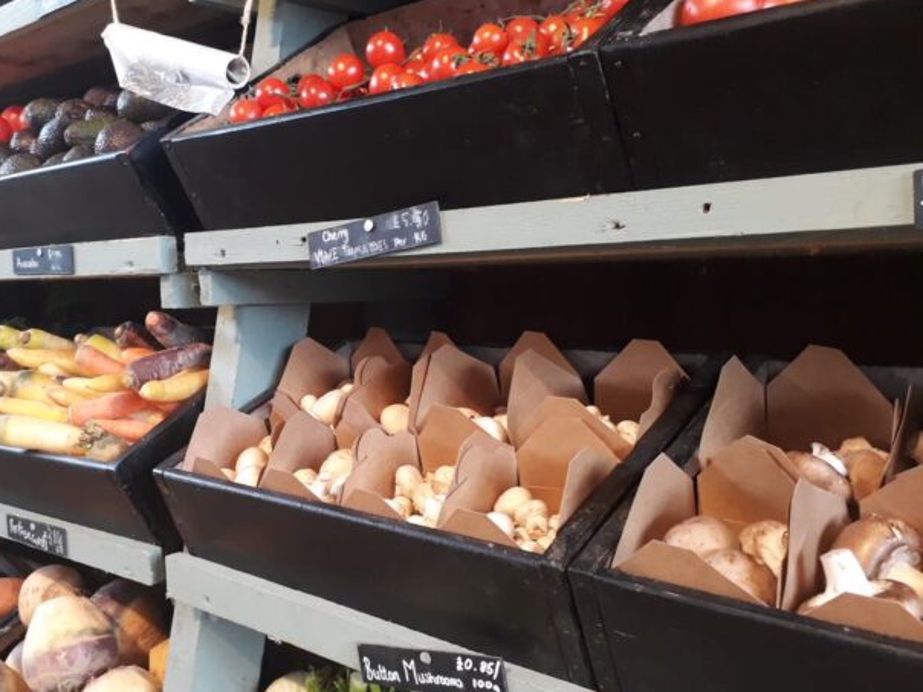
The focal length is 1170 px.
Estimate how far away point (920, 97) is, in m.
0.842
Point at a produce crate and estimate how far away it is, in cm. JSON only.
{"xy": [424, 558], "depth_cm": 110.1}
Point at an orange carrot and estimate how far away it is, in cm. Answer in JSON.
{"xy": [106, 408], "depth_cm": 162.0}
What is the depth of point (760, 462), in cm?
104.2
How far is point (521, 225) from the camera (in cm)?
106.1
